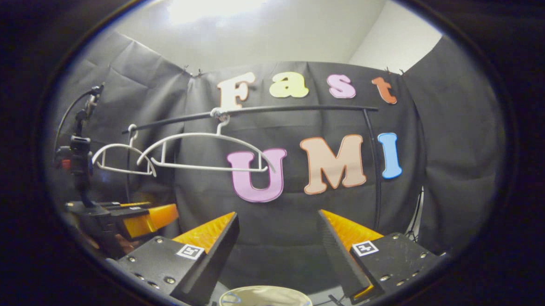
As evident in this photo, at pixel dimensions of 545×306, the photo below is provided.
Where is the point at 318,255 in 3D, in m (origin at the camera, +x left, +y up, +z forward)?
(-0.242, -0.624, 0.592)

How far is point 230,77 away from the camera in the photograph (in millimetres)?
928

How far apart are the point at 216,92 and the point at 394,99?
130.0 cm

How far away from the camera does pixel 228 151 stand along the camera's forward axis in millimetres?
775

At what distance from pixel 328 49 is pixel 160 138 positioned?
169.2 centimetres

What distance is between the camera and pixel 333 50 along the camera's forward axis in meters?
1.102

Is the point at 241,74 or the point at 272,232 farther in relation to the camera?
the point at 241,74

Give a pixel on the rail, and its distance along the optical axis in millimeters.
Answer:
(303,108), 423 millimeters

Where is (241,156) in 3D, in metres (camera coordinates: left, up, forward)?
(0.160, -0.018, 0.762)

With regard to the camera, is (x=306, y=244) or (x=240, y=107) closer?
(x=306, y=244)

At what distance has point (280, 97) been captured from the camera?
84.3cm

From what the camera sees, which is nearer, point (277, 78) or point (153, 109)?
point (153, 109)

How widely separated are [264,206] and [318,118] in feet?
1.955

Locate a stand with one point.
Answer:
(78, 153)

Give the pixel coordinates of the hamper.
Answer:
(238,293)

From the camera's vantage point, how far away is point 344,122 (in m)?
0.757

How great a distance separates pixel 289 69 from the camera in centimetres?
90.7

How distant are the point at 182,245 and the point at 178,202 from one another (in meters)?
0.820

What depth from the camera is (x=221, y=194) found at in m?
0.710

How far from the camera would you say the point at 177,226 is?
60.5 cm
